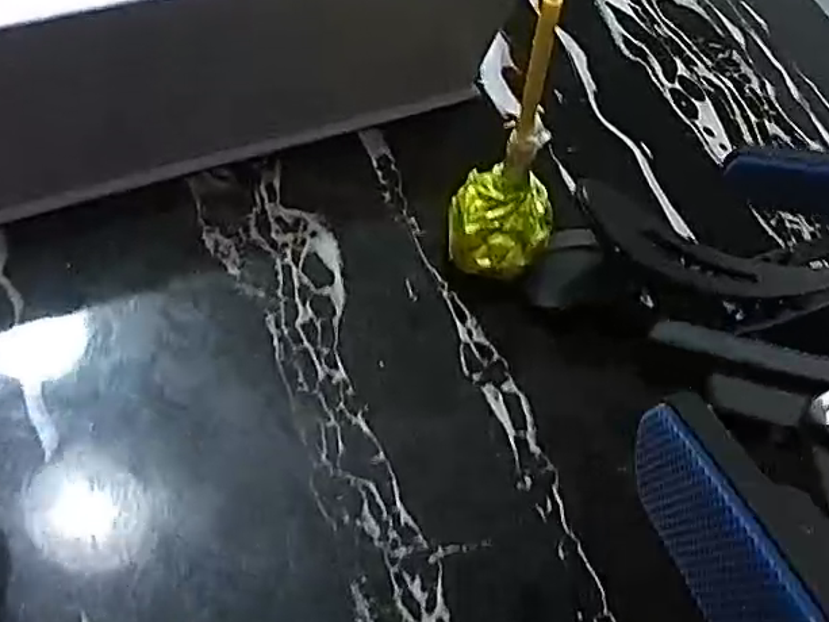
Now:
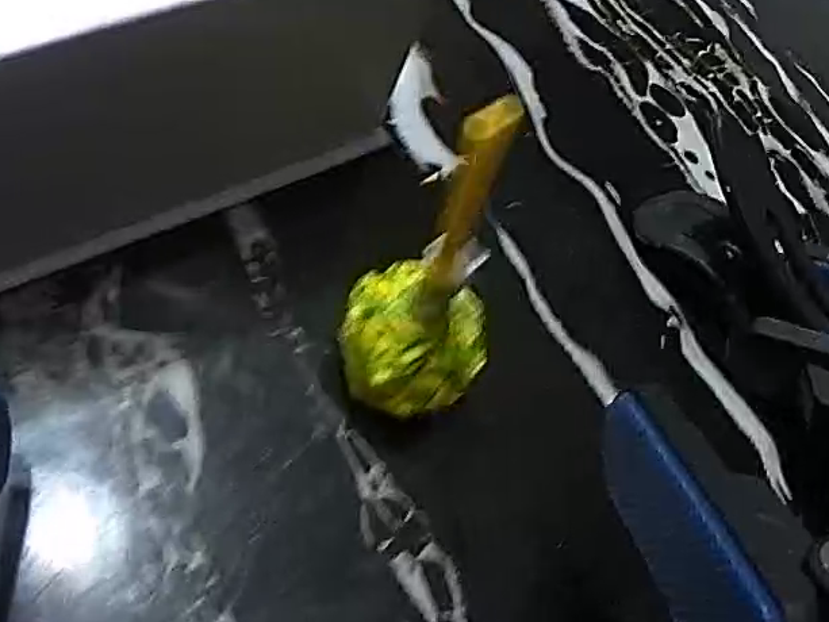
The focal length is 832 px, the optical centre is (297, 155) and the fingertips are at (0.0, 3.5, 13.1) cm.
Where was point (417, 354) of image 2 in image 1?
[498, 214]
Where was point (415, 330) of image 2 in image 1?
[497, 196]
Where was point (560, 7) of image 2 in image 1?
[609, 10]
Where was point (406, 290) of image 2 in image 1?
[492, 174]
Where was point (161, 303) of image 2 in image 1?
[312, 191]
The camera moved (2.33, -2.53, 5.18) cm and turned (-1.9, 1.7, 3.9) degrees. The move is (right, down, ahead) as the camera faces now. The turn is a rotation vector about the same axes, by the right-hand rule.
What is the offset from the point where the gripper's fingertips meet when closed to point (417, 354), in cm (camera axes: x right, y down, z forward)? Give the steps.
Match in image 1: (498, 214)
Lens distortion: small
With the camera's turn undone = (498, 214) rotated by (1.9, -1.7, -3.9) degrees = (474, 173)
Disparity in y = 173 - 354 = -181 px
Pixels from centre = 173 - 155 = 18 px
Depth = (focal length · move down - pixels from centre · move ahead) / disparity = (832 · (-2.53) - 18 · 5.18) / (-181) = (-2104.96 - 93.24) / (-181) = -2198.2 / (-181) = 12.1 cm
Right of the camera = (x - centre x) · depth / focal length = (417 - 297) · 12.1 / 832 = 1.7 cm
Down from the camera = (y - centre y) · depth / focal length = (354 - 155) · 12.1 / 832 = 2.9 cm
Offset = (right, down, depth) - fingertips = (1.7, 2.9, 12.1) - (0.0, 3.5, 13.1) = (1.7, -0.6, -1.0) cm
If I closed now, would that point be between the fingertips? yes
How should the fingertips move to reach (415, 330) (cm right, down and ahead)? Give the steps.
Match in image 1: (497, 196)
Lens distortion: small
With the camera's turn undone = (497, 196) rotated by (1.9, -1.7, -3.9) degrees = (472, 155)
Disparity in y = 155 - 330 = -175 px
Pixels from centre = 155 - 155 = 0 px
Depth = (focal length · move down - pixels from centre · move ahead) / disparity = (832 · (-2.53) - 0 · 5.18) / (-175) = (-2104.96 - 0) / (-175) = -2104.96 / (-175) = 12.0 cm
Right of the camera = (x - centre x) · depth / focal length = (415 - 297) · 12.0 / 832 = 1.7 cm
Down from the camera = (y - centre y) · depth / focal length = (330 - 155) · 12.0 / 832 = 2.5 cm
Offset = (right, down, depth) - fingertips = (1.7, 2.5, 12.0) - (0.0, 3.5, 13.1) = (1.7, -1.0, -1.1) cm
If I closed now, would that point be between the fingertips? maybe
